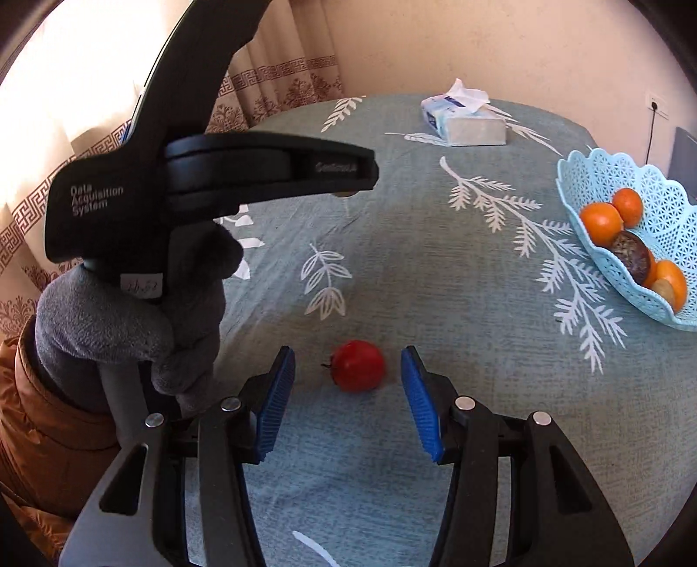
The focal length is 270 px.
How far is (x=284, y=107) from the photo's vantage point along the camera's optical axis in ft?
2.451

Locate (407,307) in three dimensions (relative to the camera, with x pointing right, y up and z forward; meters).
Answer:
(0.039, -0.013, 0.163)

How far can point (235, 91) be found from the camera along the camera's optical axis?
1.664 ft

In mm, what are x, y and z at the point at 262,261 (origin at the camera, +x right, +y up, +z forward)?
(-71, 21, 222)

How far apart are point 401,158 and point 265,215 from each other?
0.573ft

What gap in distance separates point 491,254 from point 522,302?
4.6cm

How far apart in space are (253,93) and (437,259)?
69.8cm

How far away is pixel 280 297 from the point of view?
19.0 centimetres

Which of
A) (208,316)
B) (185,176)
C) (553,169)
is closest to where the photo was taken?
(185,176)

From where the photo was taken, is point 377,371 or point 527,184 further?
point 527,184

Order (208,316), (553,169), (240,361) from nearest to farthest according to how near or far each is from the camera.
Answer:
1. (208,316)
2. (240,361)
3. (553,169)

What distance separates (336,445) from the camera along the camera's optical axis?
11.4cm

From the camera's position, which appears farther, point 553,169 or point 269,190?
point 553,169

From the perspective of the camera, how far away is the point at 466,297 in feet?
0.517

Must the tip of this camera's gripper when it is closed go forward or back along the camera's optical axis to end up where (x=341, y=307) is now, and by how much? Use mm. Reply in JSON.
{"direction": "forward", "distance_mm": 45}

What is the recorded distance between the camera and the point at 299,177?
0.251 ft

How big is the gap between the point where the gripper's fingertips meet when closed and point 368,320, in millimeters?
40

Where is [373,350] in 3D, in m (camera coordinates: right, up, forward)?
(0.014, -0.032, 0.129)

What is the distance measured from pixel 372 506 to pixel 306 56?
1302 millimetres

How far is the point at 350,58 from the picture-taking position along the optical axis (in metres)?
0.843

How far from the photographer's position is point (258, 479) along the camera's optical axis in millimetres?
105

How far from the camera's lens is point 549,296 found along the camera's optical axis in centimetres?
14.2

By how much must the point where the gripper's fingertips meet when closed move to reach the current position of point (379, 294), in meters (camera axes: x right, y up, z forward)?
(0.021, 0.031, 0.045)

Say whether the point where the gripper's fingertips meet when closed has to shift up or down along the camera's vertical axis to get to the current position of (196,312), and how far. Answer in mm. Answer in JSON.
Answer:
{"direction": "up", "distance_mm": 26}

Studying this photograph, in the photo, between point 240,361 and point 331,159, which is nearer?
point 331,159

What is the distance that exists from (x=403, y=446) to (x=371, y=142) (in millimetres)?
367

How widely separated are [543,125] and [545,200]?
277 millimetres
